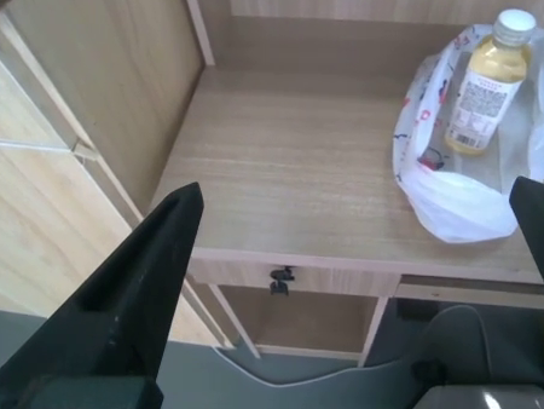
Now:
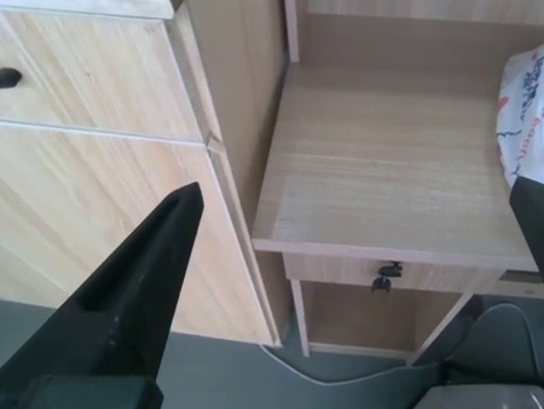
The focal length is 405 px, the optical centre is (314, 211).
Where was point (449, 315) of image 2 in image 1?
[375, 317]
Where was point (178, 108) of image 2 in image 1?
[30, 115]
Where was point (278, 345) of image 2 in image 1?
[230, 347]
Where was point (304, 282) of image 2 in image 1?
[221, 286]
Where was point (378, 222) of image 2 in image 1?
[266, 225]
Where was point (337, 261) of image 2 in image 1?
[233, 265]
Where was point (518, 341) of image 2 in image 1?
[471, 342]
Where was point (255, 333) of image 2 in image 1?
[200, 335]
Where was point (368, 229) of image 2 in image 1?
[253, 232]
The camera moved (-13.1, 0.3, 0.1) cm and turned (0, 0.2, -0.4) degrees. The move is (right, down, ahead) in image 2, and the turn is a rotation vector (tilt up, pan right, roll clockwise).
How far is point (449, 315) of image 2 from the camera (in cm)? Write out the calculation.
Match in image 1: (375, 317)
Lens distortion: small
Corrected for the turn = (375, 317) rotated by (0, -0.2, 0.4) degrees = (373, 317)
Disparity in x = 373 − 449 = -76 px
Pixels from centre = 373 − 314 = 59 px
Depth = (focal length × move right − pixels from centre × move ahead) ÷ disparity = (405 × (-13.1) − 59 × 0.1) ÷ (-76) = (-5305.5 − 5.9) ÷ (-76) = -5311.4 ÷ (-76) = 69.9 cm
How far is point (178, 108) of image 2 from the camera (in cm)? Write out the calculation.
Match in image 1: (30, 115)
Lens distortion: small
Corrected for the turn = (30, 115) rotated by (0, -0.2, 0.4) degrees = (29, 113)
Disparity in x = 29 − 178 = -149 px
Pixels from centre = 29 − 314 = -285 px
Depth = (focal length × move right − pixels from centre × move ahead) ÷ disparity = (405 × (-13.1) − (-285) × 0.1) ÷ (-149) = (-5305.5 − (-28.5)) ÷ (-149) = -5277 ÷ (-149) = 35.4 cm
